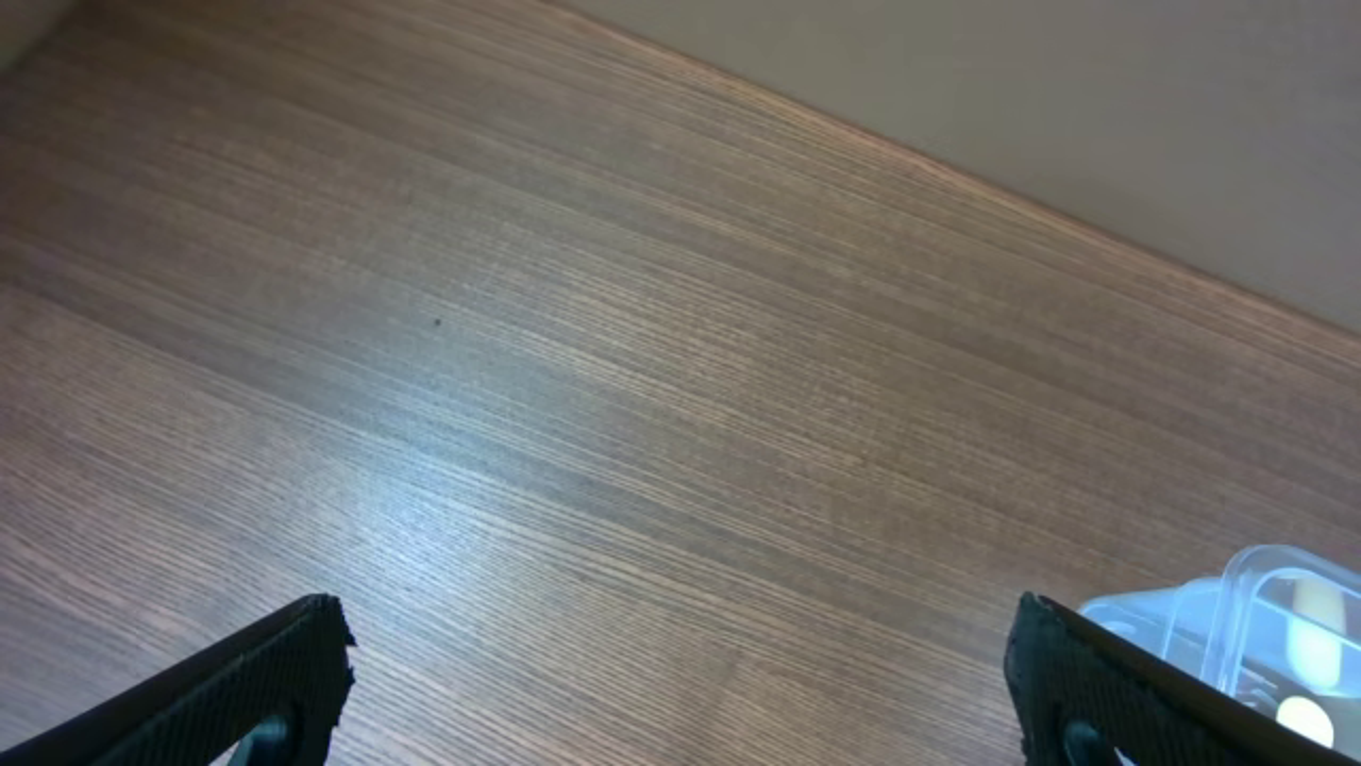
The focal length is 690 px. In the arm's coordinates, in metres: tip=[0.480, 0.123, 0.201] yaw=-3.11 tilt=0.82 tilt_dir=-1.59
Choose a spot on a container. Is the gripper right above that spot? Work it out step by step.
Container: at (1268, 667)
Where the gripper would land: (649, 639)
Offset right in the image ≈ 0.265 m
Offset up in the image ≈ -0.009 m
Image right, in the arm's axes = (cos(yaw), sin(yaw)) = (cos(-3.11), sin(-3.11)) = (-1.000, -0.032)
Image up, in the arm's axes = (-sin(yaw), cos(yaw)) = (0.032, -1.000)
Move = offset right × image right + offset up × image up = 0.265 × (-1.000, -0.032) + (-0.009) × (0.032, -1.000) = (-0.265, 0.001) m
Goal = tip + move = (0.480, 0.123) + (-0.265, 0.001) = (0.215, 0.124) m
Length of the move = √((-0.265)² + 0.001²) = 0.265 m
Lined up (within 0.02 m)? 0.265 ≥ 0.02, so no
